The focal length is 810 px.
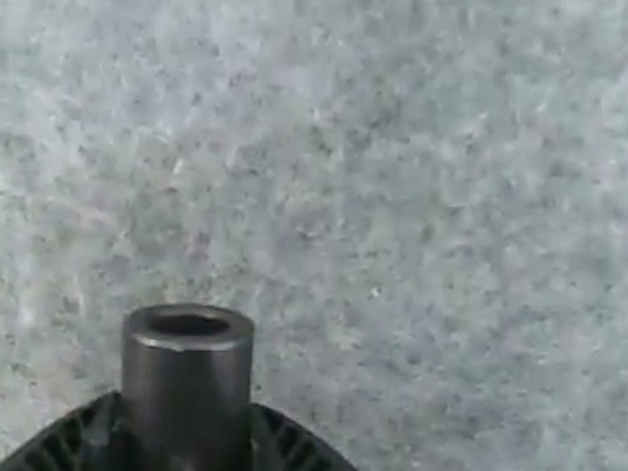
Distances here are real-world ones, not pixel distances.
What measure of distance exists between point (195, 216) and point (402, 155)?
0.038 metres

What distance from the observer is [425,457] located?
14.1cm

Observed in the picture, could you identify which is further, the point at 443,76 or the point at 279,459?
the point at 443,76

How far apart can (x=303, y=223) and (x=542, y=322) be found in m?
0.045

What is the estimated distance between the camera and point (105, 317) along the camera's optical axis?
14.1 cm

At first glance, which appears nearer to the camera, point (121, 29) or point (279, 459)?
point (279, 459)

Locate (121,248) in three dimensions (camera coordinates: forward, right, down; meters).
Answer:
(0.142, -0.034, 0.002)

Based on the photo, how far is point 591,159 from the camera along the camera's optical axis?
0.485 ft

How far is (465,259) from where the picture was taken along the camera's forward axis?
0.475 feet

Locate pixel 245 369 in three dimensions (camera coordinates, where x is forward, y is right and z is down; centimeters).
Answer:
(11.7, -1.0, 2.0)

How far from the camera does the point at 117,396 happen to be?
0.125m

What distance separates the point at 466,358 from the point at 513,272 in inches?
0.67

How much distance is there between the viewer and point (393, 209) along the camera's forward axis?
14.5 cm

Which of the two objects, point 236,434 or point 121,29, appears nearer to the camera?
point 236,434

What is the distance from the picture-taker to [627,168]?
14.8 cm

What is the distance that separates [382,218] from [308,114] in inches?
0.89

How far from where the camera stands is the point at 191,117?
0.478ft

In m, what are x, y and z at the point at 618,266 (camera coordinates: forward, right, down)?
(0.146, 0.052, 0.006)

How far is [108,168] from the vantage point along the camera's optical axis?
0.472 feet

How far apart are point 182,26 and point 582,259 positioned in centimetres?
8.1

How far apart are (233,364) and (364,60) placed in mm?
63
